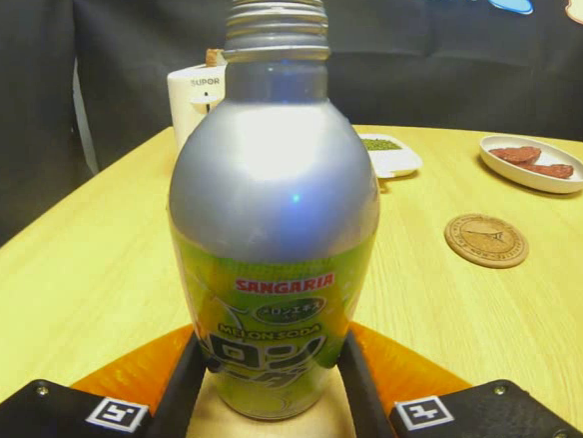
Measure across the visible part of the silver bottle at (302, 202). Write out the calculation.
Real span ≈ 5.7 cm
Edge pixels: (171, 220), (379, 192)
Apparent span = √((379 - 171)² + (220 - 192)²) = 210 px
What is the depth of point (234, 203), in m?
0.075
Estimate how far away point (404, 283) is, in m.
0.252
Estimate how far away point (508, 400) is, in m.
0.058
